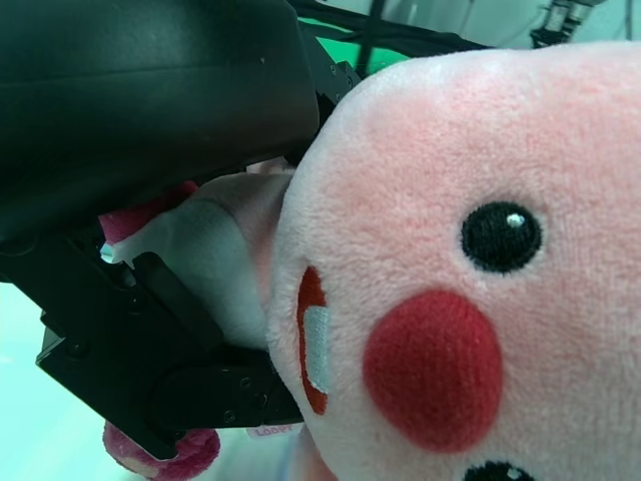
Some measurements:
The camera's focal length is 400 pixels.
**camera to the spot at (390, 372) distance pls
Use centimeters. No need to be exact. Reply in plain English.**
The range from the camera to the spot at (390, 372) is 7 centimeters.

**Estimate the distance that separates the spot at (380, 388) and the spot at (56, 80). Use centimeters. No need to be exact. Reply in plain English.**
Measured point to point, the spot at (380, 388) and the spot at (56, 80) are 7 centimeters apart.

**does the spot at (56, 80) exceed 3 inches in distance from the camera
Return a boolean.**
false

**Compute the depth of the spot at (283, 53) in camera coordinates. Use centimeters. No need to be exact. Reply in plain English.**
The estimated depth of the spot at (283, 53) from the camera is 8 centimeters.

